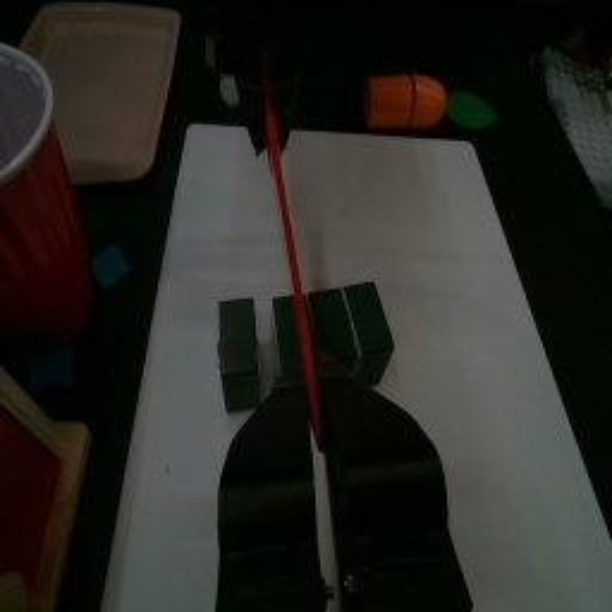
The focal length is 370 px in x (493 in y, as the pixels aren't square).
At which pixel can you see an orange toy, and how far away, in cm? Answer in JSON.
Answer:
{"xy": [405, 99], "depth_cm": 34.6}

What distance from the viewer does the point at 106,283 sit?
0.846 feet

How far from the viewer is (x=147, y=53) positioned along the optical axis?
0.38 m

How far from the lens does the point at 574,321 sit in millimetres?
277

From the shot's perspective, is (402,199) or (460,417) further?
(402,199)

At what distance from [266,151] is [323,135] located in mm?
58

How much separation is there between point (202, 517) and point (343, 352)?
0.10 meters

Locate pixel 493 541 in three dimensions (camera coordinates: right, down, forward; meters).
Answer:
(0.105, 0.097, 0.206)

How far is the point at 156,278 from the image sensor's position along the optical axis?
26.3cm

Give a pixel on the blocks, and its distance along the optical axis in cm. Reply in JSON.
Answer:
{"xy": [249, 347], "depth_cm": 20.1}

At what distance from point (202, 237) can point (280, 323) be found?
11.0 cm

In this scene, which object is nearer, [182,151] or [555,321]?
[555,321]

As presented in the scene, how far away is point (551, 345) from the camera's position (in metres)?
0.27

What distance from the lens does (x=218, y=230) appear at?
285mm

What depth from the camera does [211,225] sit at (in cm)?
28.7

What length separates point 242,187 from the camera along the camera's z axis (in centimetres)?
30.7

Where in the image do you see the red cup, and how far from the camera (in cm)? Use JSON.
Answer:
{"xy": [20, 182], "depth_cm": 16.7}

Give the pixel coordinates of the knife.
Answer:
(295, 264)

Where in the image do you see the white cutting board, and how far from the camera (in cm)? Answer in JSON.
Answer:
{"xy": [405, 240], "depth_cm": 29.7}

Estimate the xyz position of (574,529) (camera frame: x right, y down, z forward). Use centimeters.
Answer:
(15.6, 9.4, 21.2)

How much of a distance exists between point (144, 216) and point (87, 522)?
0.17 meters

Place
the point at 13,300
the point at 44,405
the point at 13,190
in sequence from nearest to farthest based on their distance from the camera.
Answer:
the point at 13,190
the point at 13,300
the point at 44,405
